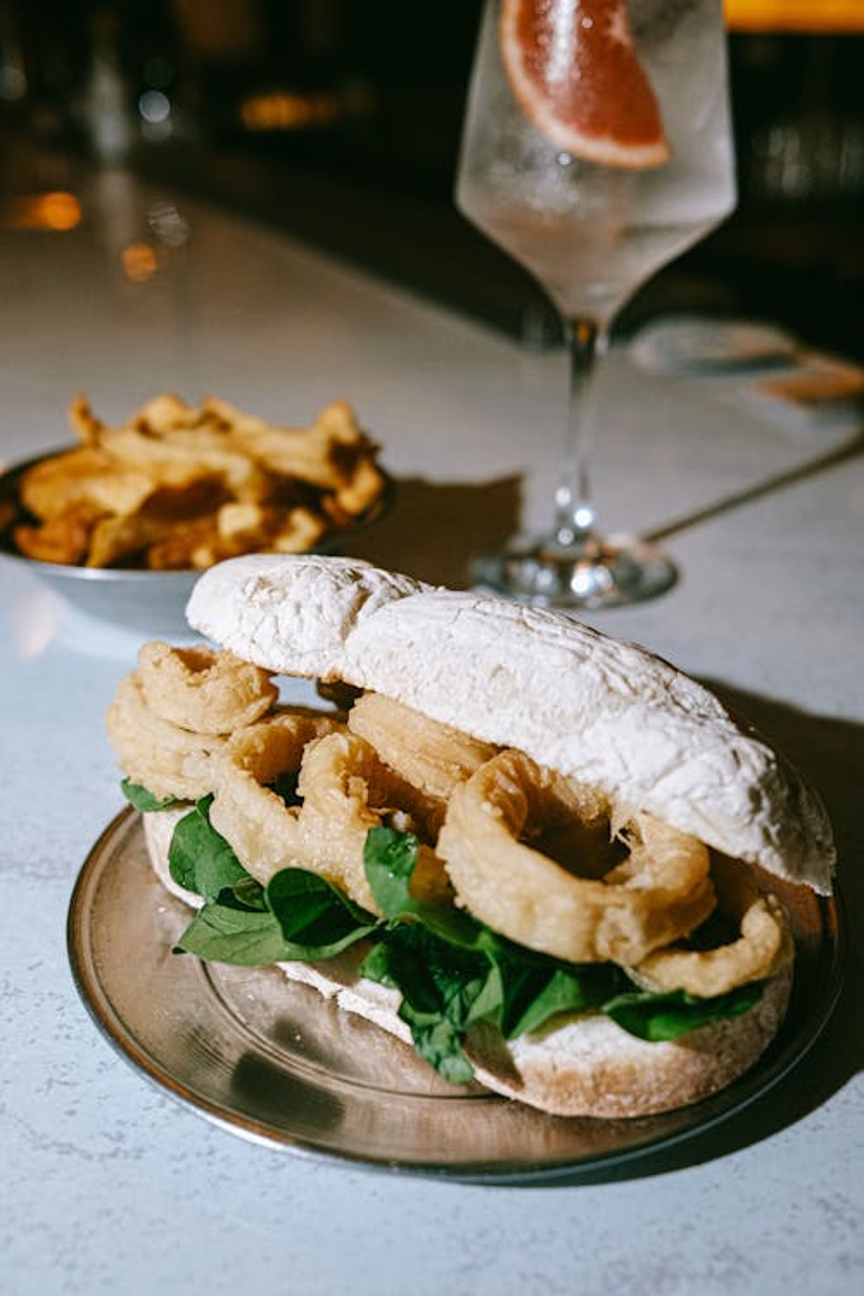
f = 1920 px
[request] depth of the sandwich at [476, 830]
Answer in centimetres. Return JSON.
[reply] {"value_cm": 50.3}
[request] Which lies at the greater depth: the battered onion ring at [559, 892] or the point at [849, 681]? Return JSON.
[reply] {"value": "point at [849, 681]"}
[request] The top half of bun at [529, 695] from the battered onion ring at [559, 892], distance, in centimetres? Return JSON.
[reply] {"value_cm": 6.4}
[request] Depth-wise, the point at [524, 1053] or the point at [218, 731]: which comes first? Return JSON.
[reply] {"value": "point at [524, 1053]"}
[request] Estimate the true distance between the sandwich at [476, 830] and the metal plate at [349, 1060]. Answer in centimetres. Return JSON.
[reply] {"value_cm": 7.4}
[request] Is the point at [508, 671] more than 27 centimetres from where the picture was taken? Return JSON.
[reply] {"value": true}
